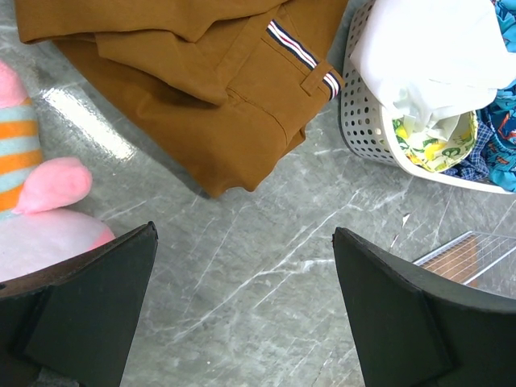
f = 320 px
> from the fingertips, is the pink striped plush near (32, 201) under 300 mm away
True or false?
true
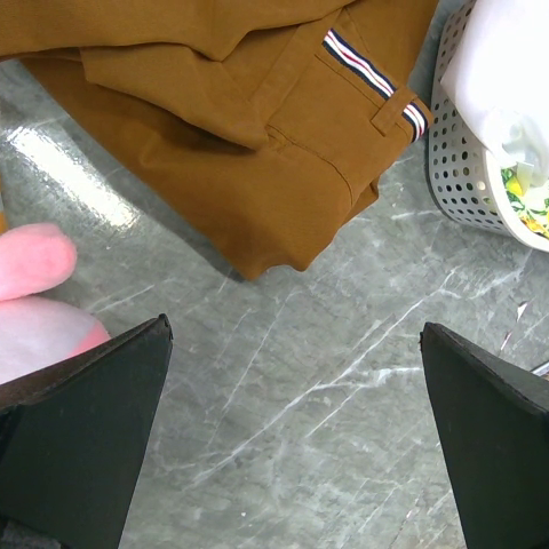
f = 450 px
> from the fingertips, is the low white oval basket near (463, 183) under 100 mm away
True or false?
false
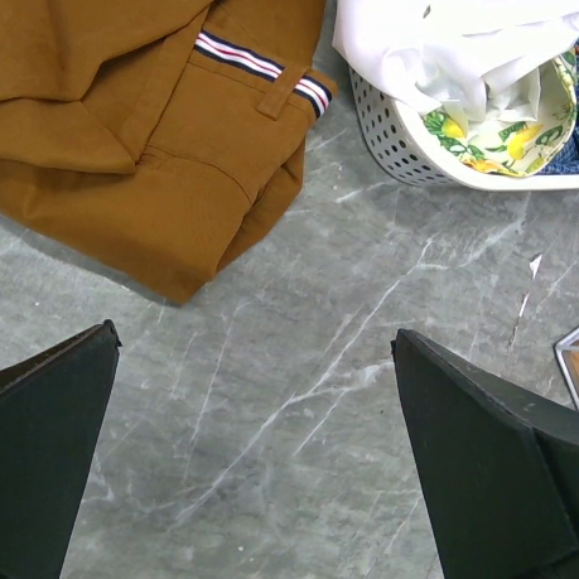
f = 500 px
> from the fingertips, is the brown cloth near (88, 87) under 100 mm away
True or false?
false
